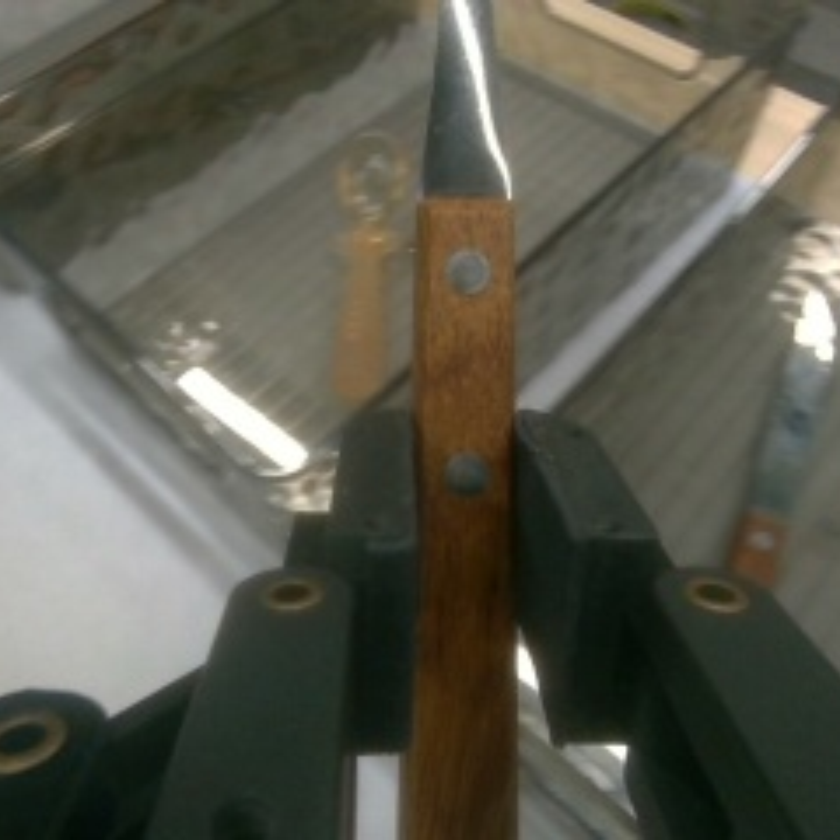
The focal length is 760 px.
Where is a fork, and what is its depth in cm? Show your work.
Position in the image: (463, 351)
Edge pixels: (414, 420), (512, 420)
Size in pixels = 512 − 414 = 98 px
Real size ≈ 1.1 cm
Depth = focal length × real size / size in pixels = 760 × 1.1 / 98 = 8.5 cm
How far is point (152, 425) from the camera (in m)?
0.279
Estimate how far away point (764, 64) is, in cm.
26.9
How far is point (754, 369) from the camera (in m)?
0.281
